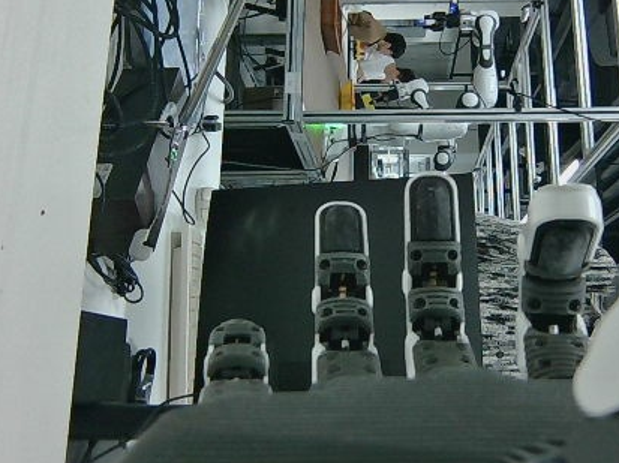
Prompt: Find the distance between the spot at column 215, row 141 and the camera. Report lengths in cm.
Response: about 132.9 cm

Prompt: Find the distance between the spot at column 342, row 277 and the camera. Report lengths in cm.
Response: about 22.8 cm

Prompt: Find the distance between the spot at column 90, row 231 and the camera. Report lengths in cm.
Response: about 71.4 cm

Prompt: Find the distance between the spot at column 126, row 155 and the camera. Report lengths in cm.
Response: about 72.2 cm

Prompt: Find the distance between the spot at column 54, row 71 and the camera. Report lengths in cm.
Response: about 52.0 cm

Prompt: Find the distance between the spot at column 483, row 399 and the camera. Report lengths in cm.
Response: about 7.9 cm

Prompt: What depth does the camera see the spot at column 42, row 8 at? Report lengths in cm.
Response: about 50.2 cm

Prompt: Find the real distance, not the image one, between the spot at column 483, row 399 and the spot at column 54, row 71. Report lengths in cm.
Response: about 50.5 cm

